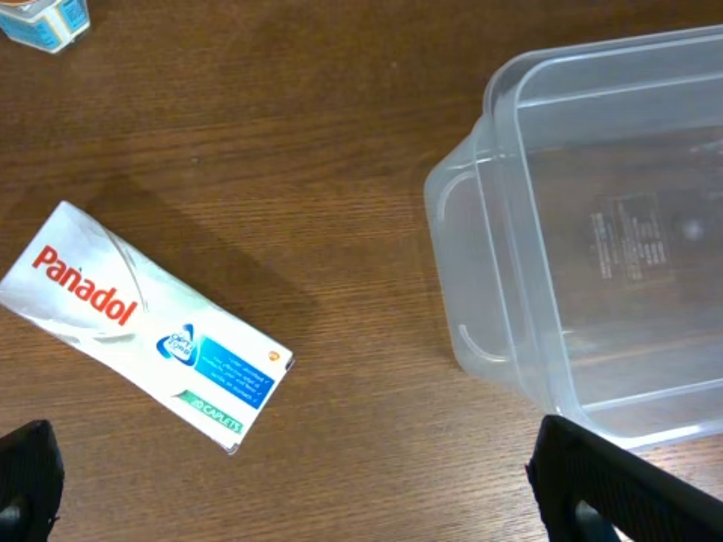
> Is the white Panadol box at x=143, y=327 more than 0.077 m wide, edge to edge? (Y/N)
N
> Find the real distance, not the image one, between the white Panadol box at x=143, y=327 and the table at x=298, y=490.
0.108 m
> Find the depth of the table at x=298, y=490.
0.234 m
> Depth estimate for the white Panadol box at x=143, y=327, please.
0.203 m
> What is the longest measurement of the white Panadol box at x=143, y=327?
0.119 m
